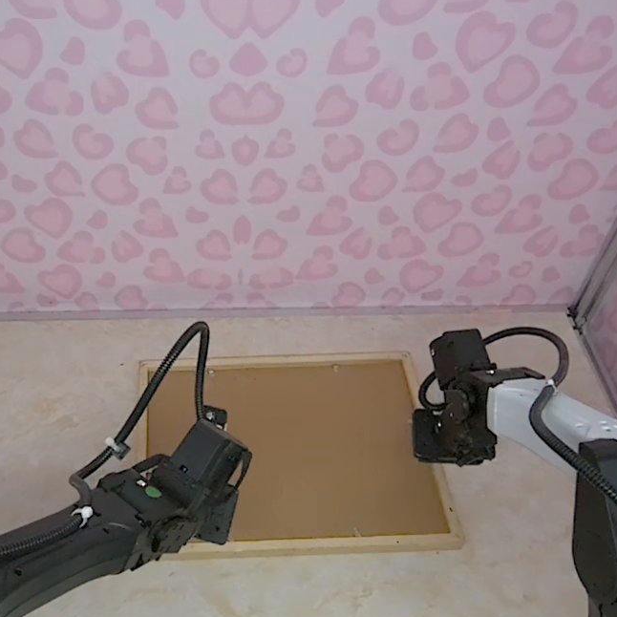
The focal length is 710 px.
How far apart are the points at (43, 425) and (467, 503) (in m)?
0.624
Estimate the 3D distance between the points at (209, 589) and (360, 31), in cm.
74.2
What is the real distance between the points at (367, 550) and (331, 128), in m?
0.587
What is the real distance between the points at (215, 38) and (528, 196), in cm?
54.0
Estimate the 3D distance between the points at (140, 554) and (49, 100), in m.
0.653
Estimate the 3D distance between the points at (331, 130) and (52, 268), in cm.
50.0
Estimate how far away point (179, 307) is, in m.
1.252
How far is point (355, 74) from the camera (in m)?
0.946
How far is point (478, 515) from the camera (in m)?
0.967
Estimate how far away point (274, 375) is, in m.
1.130
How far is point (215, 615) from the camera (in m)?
0.901
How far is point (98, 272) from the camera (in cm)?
119.9
